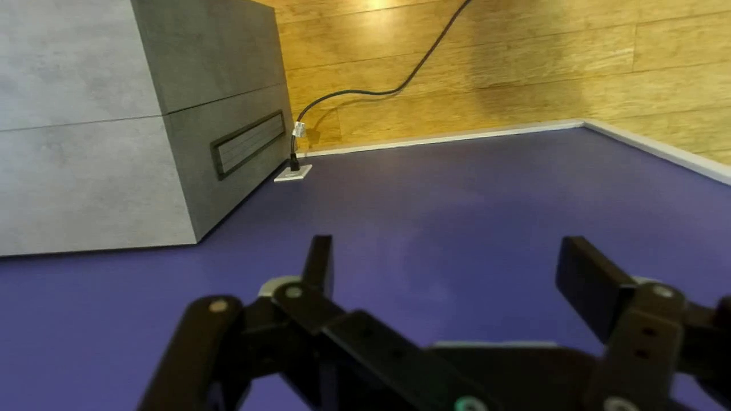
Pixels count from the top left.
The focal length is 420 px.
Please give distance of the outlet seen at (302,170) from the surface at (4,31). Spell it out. sixty-seven centimetres
